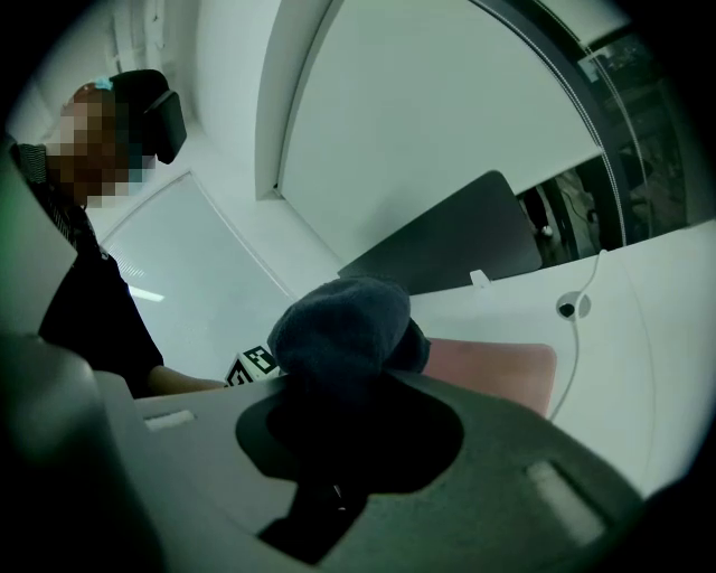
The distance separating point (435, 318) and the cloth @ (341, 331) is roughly 41.7 cm.
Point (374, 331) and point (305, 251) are 100.0 cm apart.
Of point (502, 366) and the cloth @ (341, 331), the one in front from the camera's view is the cloth @ (341, 331).
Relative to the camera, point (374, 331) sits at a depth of 9.6 cm.
